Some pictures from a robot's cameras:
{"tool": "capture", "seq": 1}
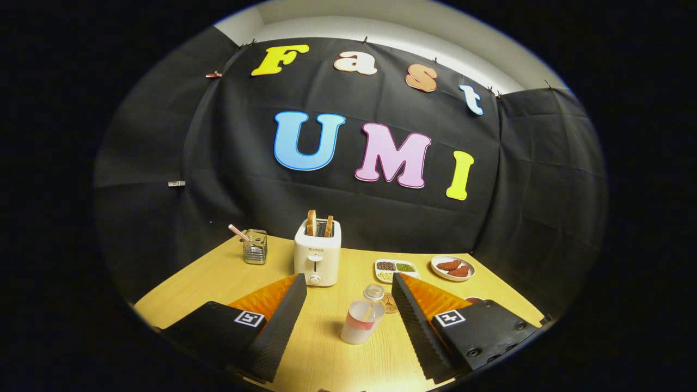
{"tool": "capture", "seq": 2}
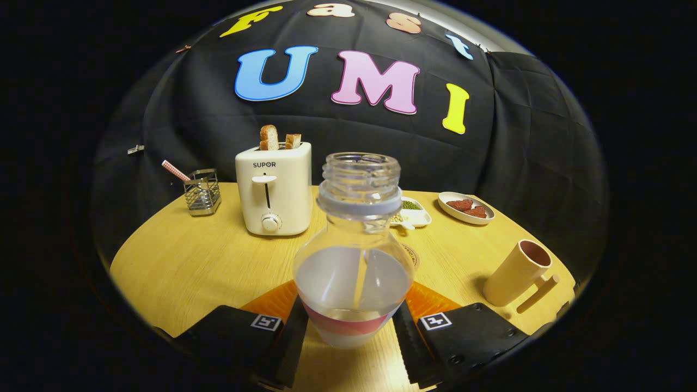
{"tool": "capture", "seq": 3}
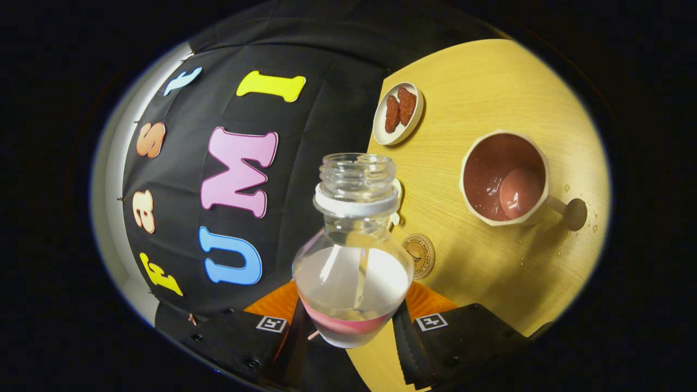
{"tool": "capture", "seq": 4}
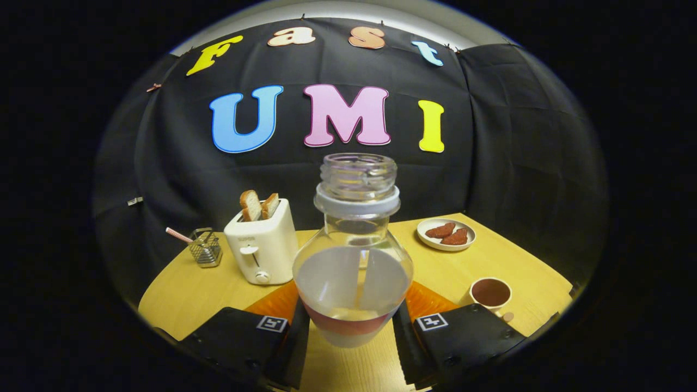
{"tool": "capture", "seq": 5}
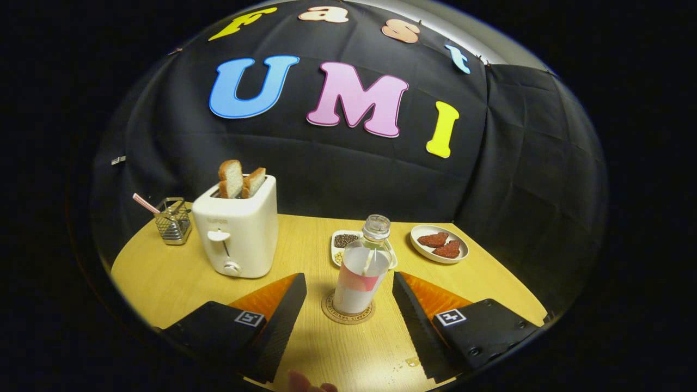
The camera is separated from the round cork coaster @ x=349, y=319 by 0.227 m.
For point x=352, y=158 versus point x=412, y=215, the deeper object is point x=412, y=215.
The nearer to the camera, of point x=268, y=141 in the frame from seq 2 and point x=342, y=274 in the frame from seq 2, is point x=342, y=274 in the frame from seq 2.
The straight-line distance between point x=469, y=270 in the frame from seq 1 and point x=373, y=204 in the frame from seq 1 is 0.559 m.
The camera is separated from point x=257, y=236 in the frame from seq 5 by 0.241 m.
